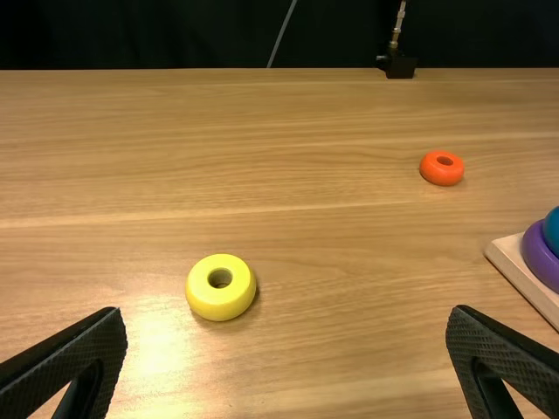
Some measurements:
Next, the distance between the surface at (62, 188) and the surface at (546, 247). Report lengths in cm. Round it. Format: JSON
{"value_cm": 41}
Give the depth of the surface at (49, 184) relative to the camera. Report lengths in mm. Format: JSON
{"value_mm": 327}
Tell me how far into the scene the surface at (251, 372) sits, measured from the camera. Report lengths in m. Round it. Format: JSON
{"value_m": 0.20}
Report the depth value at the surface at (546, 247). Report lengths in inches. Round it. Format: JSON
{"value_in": 9}
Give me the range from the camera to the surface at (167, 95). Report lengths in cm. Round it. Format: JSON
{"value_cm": 48}
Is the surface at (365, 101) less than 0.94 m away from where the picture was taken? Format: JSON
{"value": true}
